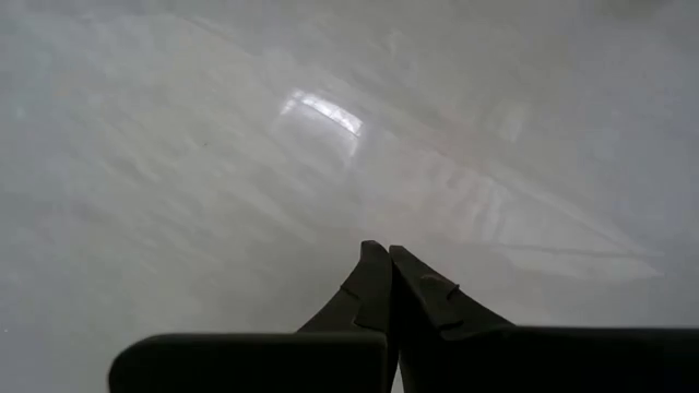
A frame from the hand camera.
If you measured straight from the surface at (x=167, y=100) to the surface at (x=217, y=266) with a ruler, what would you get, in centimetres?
7.5 cm
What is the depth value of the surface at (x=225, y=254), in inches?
5.9 in
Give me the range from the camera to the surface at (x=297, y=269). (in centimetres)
15.3 cm
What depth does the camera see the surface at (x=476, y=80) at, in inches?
6.5 in
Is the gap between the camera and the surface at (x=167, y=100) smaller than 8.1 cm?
no
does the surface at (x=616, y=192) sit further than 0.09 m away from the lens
yes
